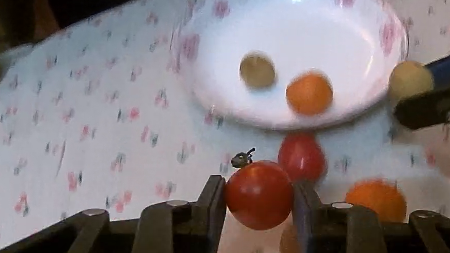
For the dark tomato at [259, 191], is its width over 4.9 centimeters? no
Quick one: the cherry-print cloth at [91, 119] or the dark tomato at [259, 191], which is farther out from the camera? the cherry-print cloth
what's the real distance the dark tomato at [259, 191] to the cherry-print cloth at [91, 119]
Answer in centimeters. 19.5 centimeters
